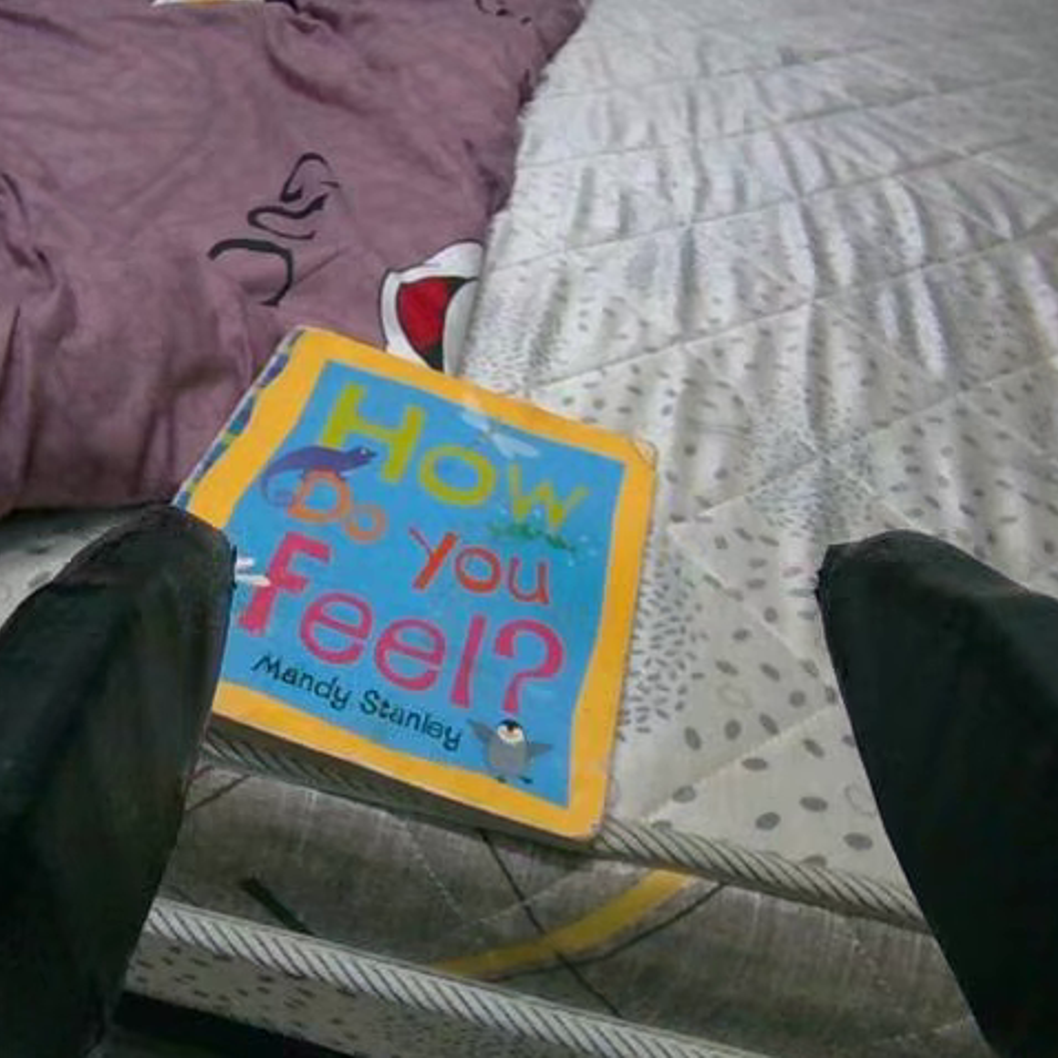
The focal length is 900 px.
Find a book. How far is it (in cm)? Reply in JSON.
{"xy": [439, 536], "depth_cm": 33.1}
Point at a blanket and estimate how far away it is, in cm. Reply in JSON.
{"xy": [29, 277], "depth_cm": 33.4}
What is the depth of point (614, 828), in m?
0.275
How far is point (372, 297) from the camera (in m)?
0.411
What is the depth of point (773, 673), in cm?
32.4
